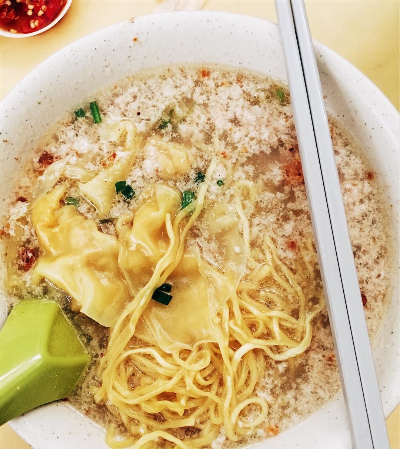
Operator: What is the direct line distance between the dumpling wrapper @ [78, 258] and the spot at pixel [38, 320]?
Robot: About 1.2 inches.
Operator: How far away from the viewer does the dumpling wrapper @ [78, 258] sit?
Robot: About 10.6 inches.
Operator: What depth would a depth sensor at the camera report for the spot at pixel [38, 320]?
Robot: About 10.1 inches.
Operator: Distance from the spot at pixel [87, 375] to the spot at pixel [166, 222]?
Robot: About 3.0 inches.
Operator: Work out how far the spot at pixel [133, 333] is from the camera's viewpoint.
Robot: About 10.6 inches.
Operator: What depth does the camera see the spot at pixel [166, 222] at?
Robot: About 10.6 inches.
